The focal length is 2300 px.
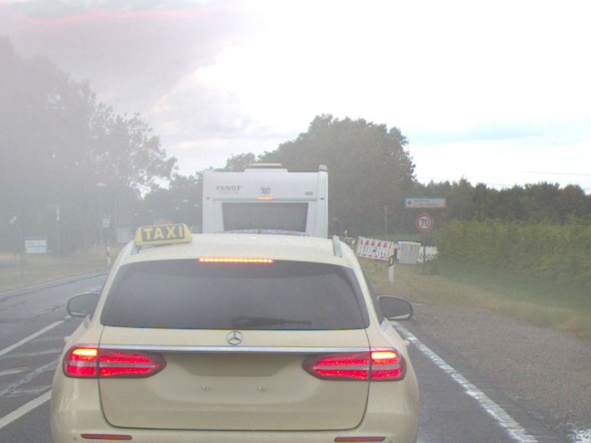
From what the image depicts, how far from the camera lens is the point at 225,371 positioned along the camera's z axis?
1057 centimetres

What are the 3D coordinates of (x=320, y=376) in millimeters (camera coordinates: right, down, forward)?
(114, 713, 10662)

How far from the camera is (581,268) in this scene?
200 ft

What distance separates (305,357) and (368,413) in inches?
15.1

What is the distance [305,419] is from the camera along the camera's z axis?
1061cm

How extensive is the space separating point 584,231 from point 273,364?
169ft

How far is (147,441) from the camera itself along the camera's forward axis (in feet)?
34.8

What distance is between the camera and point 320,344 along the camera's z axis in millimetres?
10656

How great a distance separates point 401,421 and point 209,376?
0.91m

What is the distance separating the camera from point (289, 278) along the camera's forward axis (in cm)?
1066

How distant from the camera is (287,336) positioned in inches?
419

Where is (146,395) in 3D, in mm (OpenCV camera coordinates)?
(-693, 797, 10636)

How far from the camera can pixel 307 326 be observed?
10.7 metres

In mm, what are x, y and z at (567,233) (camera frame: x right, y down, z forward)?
(7743, 339, 65624)

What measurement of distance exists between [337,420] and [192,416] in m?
0.67

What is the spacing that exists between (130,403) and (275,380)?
68cm

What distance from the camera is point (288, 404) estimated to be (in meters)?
10.6

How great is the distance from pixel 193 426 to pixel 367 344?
0.89 meters
